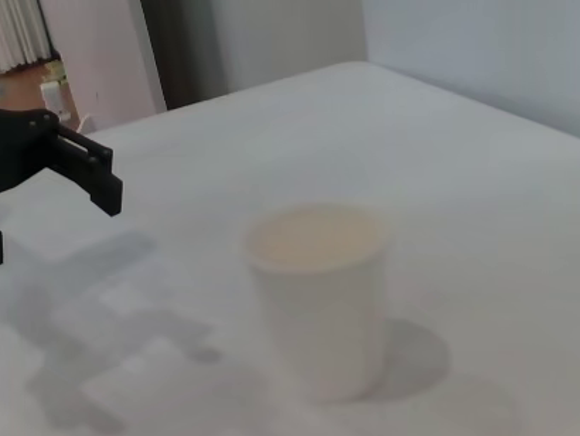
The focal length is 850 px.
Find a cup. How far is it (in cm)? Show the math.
Location: (319, 297)
Edge pixels: (312, 205), (322, 401)
Size in the image = √((322 - 312)² + (401 - 205)²) = 196 px
Actual size ≈ 9.8 cm
Distance = focal length · actual size / size in the image = 850 · 9.8 / 196 = 42.5 cm
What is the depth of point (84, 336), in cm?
52.4
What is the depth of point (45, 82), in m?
2.96
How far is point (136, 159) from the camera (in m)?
0.79
